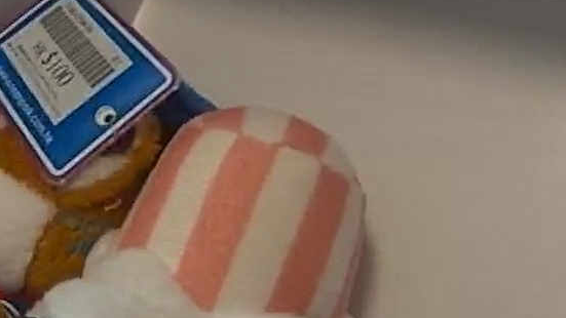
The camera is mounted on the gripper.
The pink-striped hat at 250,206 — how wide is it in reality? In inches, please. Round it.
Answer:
2 in
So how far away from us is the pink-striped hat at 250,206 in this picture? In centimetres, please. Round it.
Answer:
15 cm
